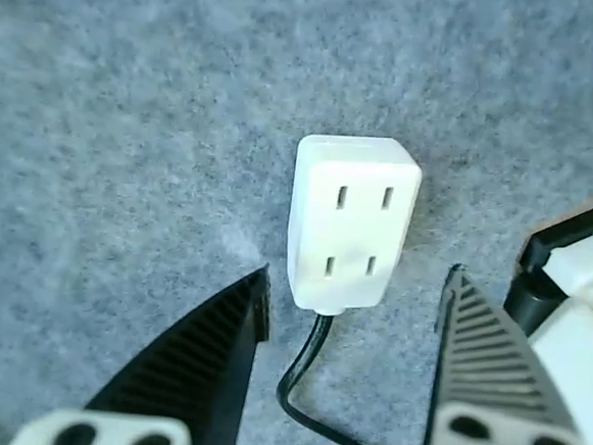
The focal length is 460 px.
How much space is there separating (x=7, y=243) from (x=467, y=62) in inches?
5.18

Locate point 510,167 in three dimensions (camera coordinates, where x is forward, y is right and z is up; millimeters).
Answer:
(148, 68, 17)

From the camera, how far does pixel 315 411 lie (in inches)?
7.42

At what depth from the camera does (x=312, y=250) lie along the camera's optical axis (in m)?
0.12

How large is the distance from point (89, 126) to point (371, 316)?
0.11 metres

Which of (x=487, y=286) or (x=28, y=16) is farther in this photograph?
(x=487, y=286)

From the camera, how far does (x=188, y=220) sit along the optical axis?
5.13 inches

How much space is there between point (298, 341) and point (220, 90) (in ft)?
0.31

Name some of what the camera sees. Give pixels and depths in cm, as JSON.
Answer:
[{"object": "white two-outlet socket", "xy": [350, 220], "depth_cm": 11.8}]

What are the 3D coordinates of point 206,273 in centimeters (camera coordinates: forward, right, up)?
(14.1, -2.7, -1.5)

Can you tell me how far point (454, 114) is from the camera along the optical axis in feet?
0.44

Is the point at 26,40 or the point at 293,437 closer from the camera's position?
the point at 26,40

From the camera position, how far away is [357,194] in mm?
114

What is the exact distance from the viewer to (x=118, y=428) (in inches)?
2.93

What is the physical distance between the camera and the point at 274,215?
136mm

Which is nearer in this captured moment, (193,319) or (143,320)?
(193,319)

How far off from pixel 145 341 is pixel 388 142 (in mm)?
98

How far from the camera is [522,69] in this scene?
0.13 m
